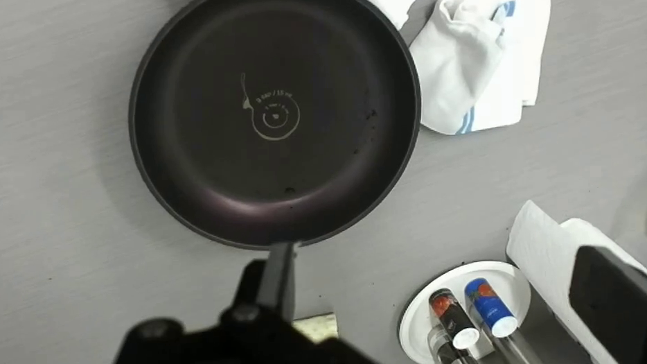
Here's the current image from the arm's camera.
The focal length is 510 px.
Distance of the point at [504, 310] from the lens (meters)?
Looks like 0.683 m.
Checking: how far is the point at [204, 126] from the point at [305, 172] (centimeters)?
That's roughly 13.0 cm.
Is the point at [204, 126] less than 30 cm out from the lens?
No
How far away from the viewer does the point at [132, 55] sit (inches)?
The point at [132, 55] sits about 20.8 in away.
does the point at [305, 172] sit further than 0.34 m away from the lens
Yes
